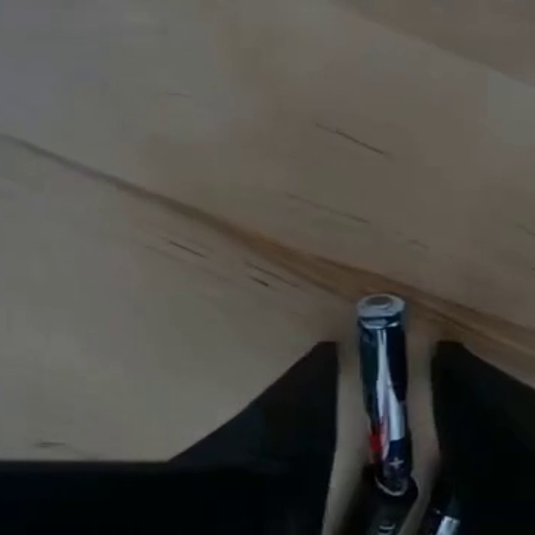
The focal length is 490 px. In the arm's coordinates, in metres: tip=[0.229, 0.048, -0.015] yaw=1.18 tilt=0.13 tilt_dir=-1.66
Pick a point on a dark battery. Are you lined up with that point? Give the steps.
Dark battery: pixel (381, 364)
Going straight down, the gripper lands at: (386, 352)
Offset right in the picture ≈ -0.001 m
Offset up in the picture ≈ 0.004 m
Picture right, in the arm's axes = (cos(yaw), sin(yaw)) = (cos(1.18), sin(1.18)) = (0.381, 0.925)
Picture up, in the arm's axes = (-sin(yaw), cos(yaw)) = (-0.925, 0.381)
Move = offset right × picture right + offset up × picture up = -0.001 × (0.381, 0.925) + 0.004 × (-0.925, 0.381) = (-0.004, 0.001) m
New position = tip + move = (0.229, 0.048) + (-0.004, 0.001) = (0.225, 0.049) m
Distance to move = √((-0.004)² + 0.001²) = 0.004 m
Lined up (within 0.02 m)? 0.004 < 0.02, so yes
